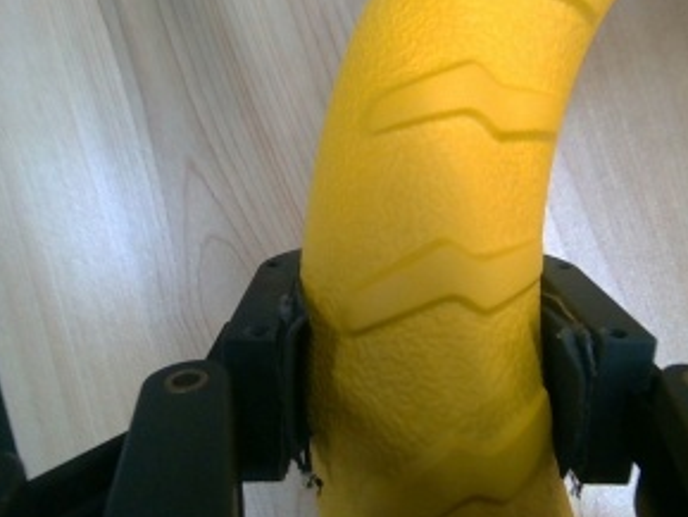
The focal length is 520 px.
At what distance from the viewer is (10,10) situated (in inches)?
8.70

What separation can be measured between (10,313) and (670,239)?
0.825 ft

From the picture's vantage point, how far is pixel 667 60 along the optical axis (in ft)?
0.59

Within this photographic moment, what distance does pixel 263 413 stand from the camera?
2.91 inches

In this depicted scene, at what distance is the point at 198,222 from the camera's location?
0.663 feet

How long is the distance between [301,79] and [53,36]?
106mm

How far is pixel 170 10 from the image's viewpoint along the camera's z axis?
21.1 cm

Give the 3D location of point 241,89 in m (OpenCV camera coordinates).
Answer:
(-0.040, -0.066, 0.204)

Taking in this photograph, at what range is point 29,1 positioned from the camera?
0.722ft

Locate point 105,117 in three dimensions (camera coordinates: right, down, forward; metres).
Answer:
(-0.095, -0.056, 0.211)

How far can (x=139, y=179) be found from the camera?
207mm

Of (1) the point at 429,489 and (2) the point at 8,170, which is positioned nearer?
(1) the point at 429,489

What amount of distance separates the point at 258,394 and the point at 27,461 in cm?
18.3

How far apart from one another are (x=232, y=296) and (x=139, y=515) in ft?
0.49

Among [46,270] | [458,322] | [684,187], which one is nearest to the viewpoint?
[458,322]

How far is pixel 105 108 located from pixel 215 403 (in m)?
0.18

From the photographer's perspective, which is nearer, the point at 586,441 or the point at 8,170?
the point at 586,441

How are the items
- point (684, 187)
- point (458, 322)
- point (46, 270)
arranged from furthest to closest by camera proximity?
point (46, 270) > point (684, 187) > point (458, 322)

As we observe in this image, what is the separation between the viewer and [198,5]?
20.9cm

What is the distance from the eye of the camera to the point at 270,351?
72 mm

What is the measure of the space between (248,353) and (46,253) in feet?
0.57

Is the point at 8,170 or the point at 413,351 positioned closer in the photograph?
the point at 413,351

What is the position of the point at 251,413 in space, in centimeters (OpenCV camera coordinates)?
(-1.3, 2.2, 7.4)
